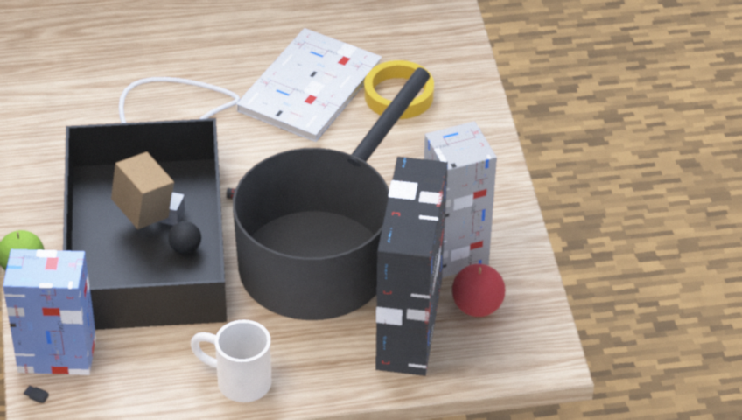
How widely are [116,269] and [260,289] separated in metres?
0.200

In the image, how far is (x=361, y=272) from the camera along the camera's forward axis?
2.549 meters

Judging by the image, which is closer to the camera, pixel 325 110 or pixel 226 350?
pixel 226 350

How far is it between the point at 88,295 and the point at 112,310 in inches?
2.52

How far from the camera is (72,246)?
266.4cm

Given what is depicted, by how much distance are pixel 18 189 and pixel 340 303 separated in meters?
0.489

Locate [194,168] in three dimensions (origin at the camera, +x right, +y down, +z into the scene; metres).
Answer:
(-0.239, -0.056, 2.770)

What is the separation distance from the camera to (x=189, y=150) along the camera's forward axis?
2.767 m

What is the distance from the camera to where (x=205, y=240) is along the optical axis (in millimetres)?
2675

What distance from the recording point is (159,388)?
8.201ft

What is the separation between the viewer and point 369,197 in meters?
2.649

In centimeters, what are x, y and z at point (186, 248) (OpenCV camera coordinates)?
(-23.7, 5.0, 263.2)

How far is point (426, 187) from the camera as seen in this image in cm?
244.8

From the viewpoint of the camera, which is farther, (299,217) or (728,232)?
(728,232)

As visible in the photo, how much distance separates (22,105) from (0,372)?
78.1 centimetres

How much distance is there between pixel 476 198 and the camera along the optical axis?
2553 millimetres

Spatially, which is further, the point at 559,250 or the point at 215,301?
the point at 559,250
